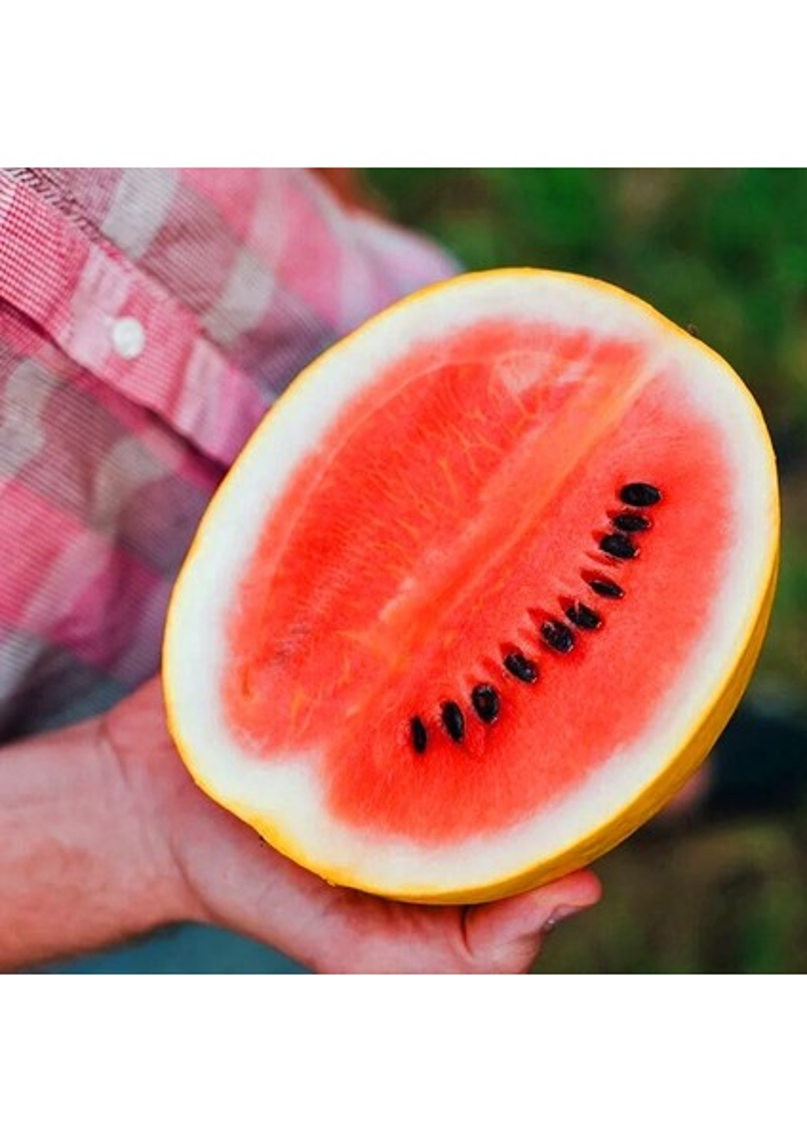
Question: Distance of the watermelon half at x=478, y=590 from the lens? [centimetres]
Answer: 58.4 cm

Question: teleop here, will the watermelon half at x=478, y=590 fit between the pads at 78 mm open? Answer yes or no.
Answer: no

